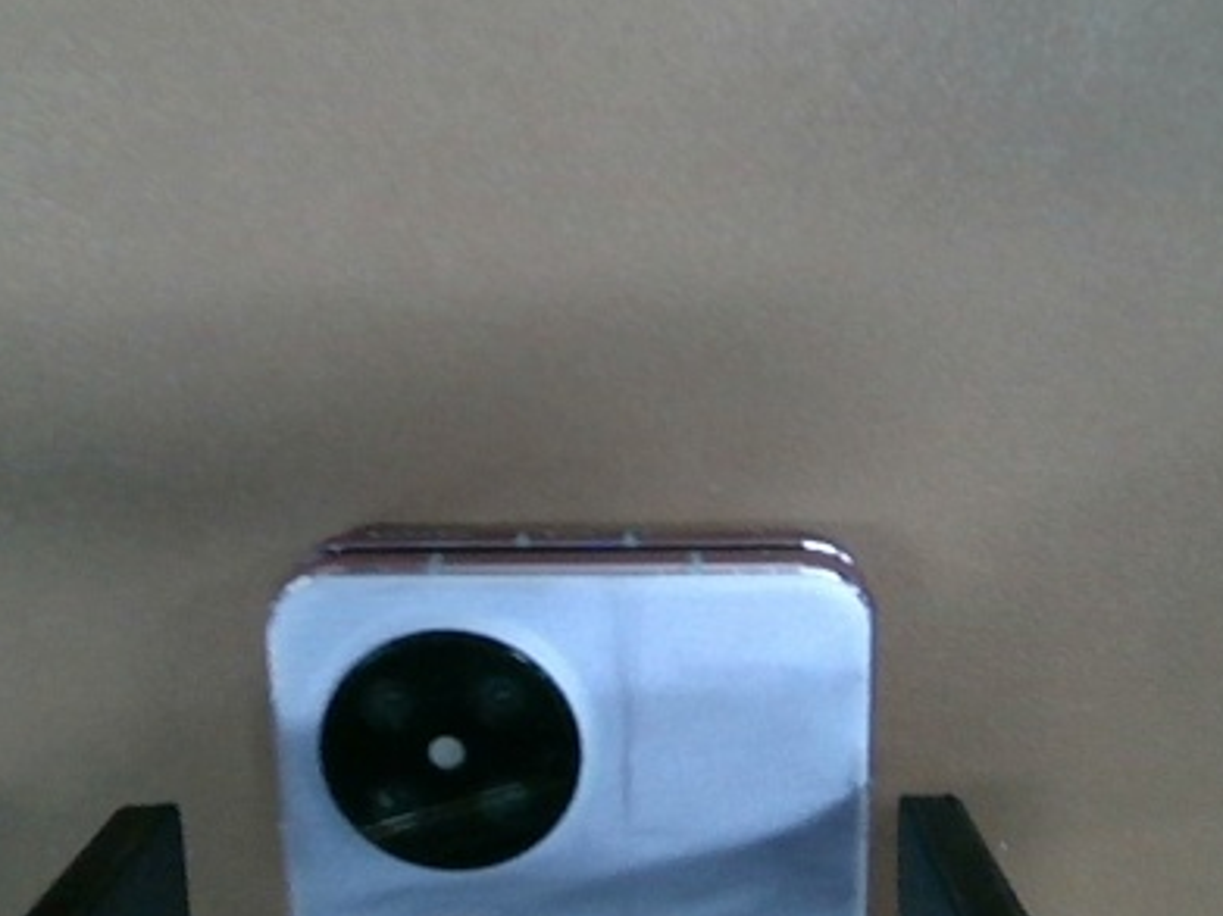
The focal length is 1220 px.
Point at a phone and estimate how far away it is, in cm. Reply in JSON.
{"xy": [570, 751], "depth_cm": 13.9}
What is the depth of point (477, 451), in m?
0.152
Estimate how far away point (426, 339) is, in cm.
14.9
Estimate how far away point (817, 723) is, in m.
0.139
